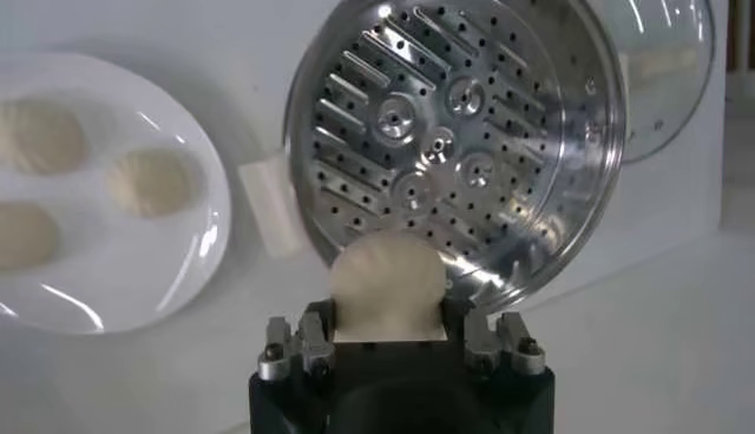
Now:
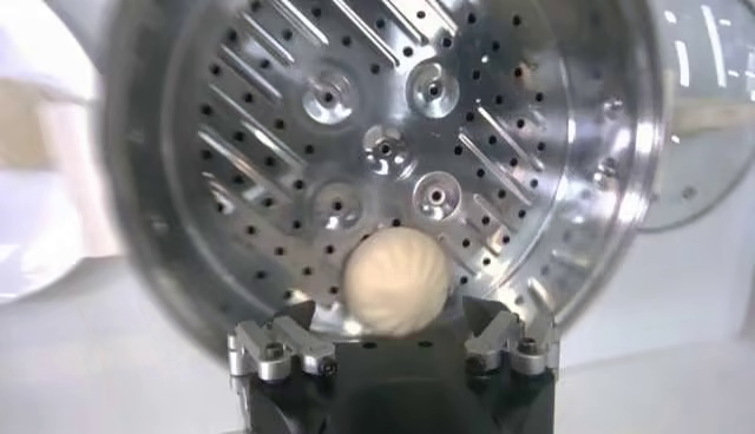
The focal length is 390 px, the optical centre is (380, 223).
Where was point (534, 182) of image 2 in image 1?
[543, 146]
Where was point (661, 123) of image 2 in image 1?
[622, 92]
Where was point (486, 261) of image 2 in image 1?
[518, 209]
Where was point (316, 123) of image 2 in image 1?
[389, 138]
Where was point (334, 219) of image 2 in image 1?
[411, 202]
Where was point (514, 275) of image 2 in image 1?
[539, 215]
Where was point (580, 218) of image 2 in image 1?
[580, 166]
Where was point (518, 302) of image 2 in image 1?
[544, 234]
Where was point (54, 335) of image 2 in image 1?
[196, 335]
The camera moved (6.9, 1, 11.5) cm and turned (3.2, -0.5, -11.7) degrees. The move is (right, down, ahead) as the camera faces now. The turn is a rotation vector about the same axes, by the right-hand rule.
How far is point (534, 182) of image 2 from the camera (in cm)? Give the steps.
In image 1: (543, 146)
Lens distortion: small
With the camera's turn undone = (543, 146) rotated by (-3.2, 0.5, 11.7) degrees = (556, 203)
Disparity in x = 556 - 534 = 22 px
Pixels from centre = 556 - 380 = 176 px
Depth = (focal length * move right - pixels from centre * move ahead) / disparity = (390 * 6.9 - 176 * 11.5) / 22 = (2691 - 2024) / 22 = 667 / 22 = 30.3 cm
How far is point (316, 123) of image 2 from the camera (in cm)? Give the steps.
In image 1: (389, 138)
Lens distortion: small
With the camera's turn undone = (389, 138) rotated by (-3.2, 0.5, 11.7) degrees = (407, 164)
Disparity in x = 407 - 316 = 91 px
Pixels from centre = 407 - 380 = 27 px
Depth = (focal length * move right - pixels from centre * move ahead) / disparity = (390 * 6.9 - 27 * 11.5) / 91 = (2691 - 310.5) / 91 = 2380.5 / 91 = 26.2 cm
